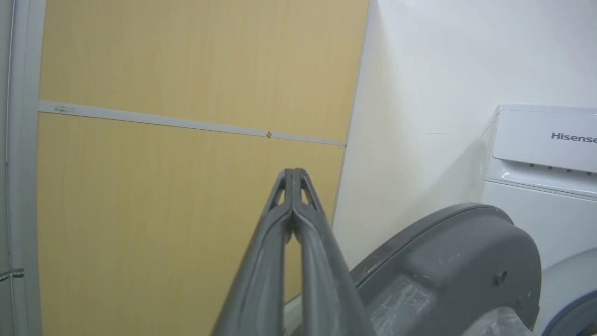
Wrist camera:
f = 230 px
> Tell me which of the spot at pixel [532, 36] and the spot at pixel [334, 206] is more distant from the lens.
Out of the spot at pixel [532, 36] and the spot at pixel [334, 206], the one further from the camera is the spot at pixel [334, 206].
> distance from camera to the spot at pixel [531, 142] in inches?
In this image, the depth of the spot at pixel [531, 142] is roughly 12.2 inches.
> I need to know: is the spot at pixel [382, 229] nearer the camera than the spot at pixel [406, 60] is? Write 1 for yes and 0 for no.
0
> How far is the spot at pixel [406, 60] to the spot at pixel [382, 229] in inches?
Taking depth into account, the spot at pixel [406, 60] and the spot at pixel [382, 229] are 25.4 inches apart.
